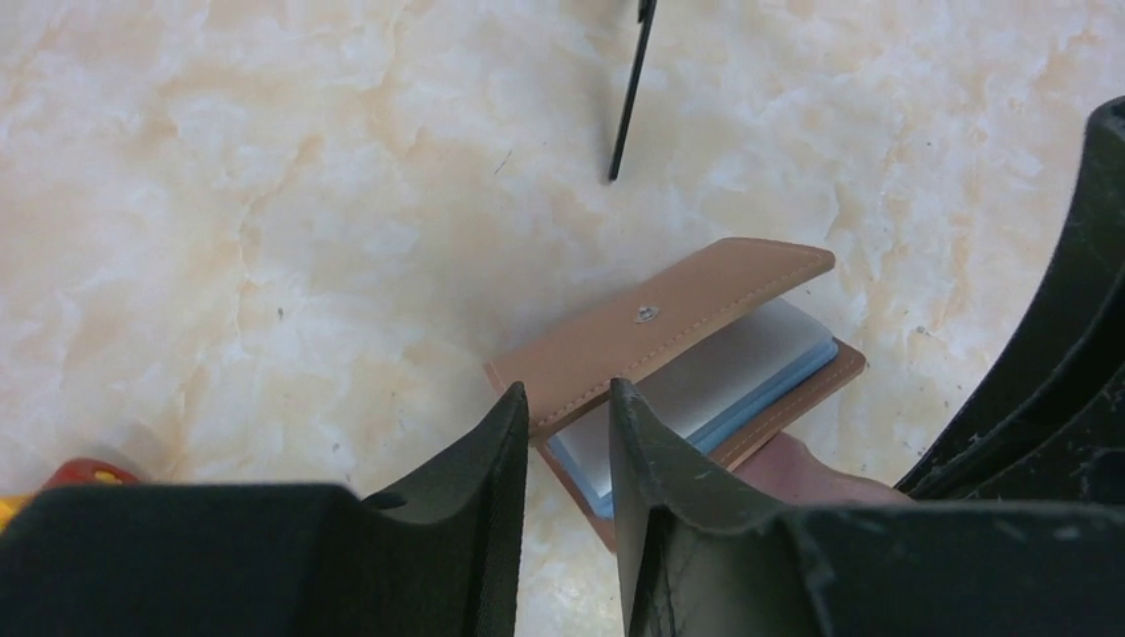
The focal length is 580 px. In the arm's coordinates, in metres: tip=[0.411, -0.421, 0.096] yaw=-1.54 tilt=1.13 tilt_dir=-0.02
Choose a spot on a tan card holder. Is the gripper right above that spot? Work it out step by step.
Tan card holder: pixel (618, 341)
Where the gripper would land: (553, 418)
Error right in the picture: about 0.018 m
Error up in the picture: about 0.019 m
Picture right, in the arm's axes = (cos(yaw), sin(yaw)) = (cos(-1.54), sin(-1.54)) = (0.031, -1.000)
Picture up, in the arm's axes = (-sin(yaw), cos(yaw)) = (1.000, 0.031)
Move = error right * picture right + error up * picture up = 0.018 * (0.031, -1.000) + 0.019 * (1.000, 0.031) = (0.020, -0.017) m
Goal = tip + move = (0.411, -0.421) + (0.020, -0.017) = (0.431, -0.438) m
Length of the move = sqrt(0.020^2 + (-0.017)^2) = 0.026 m
Lined up (within 0.02 m)? 0.026 >= 0.02, so no
